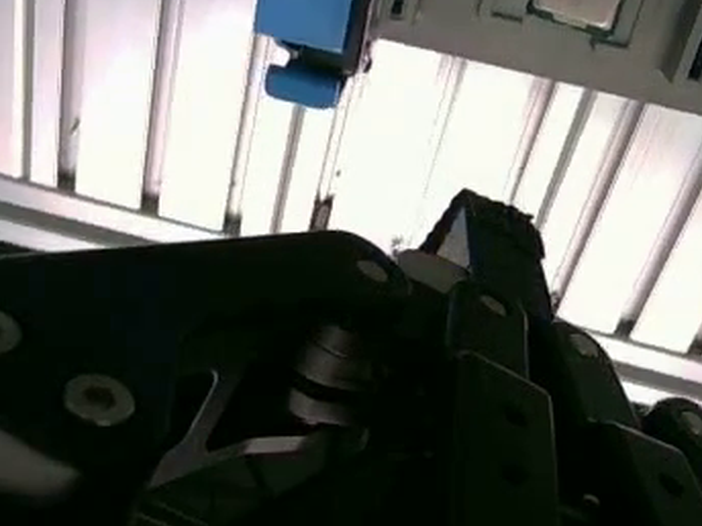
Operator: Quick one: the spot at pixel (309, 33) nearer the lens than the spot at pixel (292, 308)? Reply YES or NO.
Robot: NO.
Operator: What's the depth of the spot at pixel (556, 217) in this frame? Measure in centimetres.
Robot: That's 37.2 cm.
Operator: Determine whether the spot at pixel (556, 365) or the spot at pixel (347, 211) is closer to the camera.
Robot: Going with the spot at pixel (556, 365).
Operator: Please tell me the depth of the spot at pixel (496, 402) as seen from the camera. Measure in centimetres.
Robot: Looks like 9.2 cm.
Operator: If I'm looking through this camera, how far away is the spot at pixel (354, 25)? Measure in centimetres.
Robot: About 18.6 cm.
